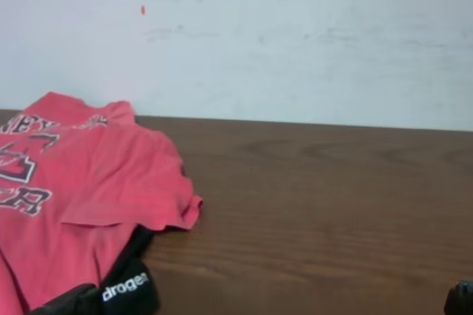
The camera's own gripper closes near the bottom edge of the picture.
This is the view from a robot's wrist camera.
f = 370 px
**Question:** State the lateral offset of the T-shirt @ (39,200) with respect to the gripper tips.
[A] 241 mm right
[B] 241 mm left
**Answer:** [B]

**Question:** What's the along-axis gap between the gripper tips and the T-shirt?
[A] 135 mm
[B] 245 mm
[C] 442 mm
**Answer:** [B]

